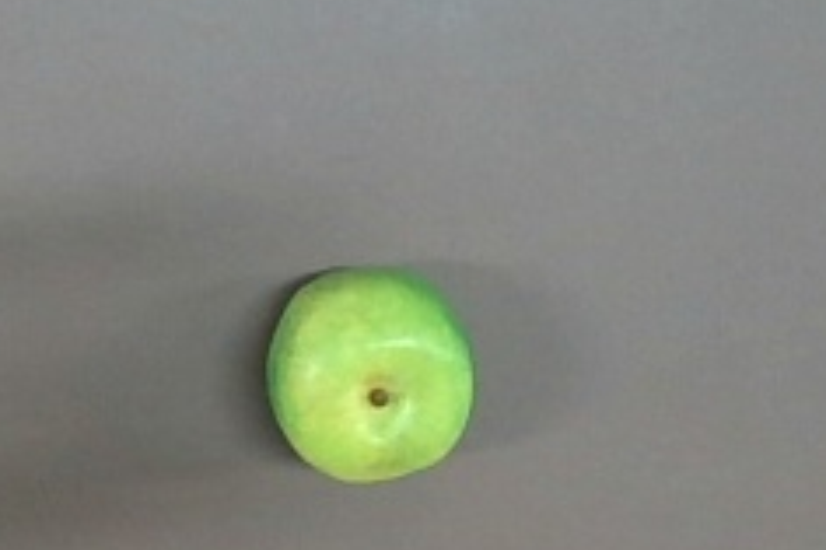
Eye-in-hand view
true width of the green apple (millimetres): 76
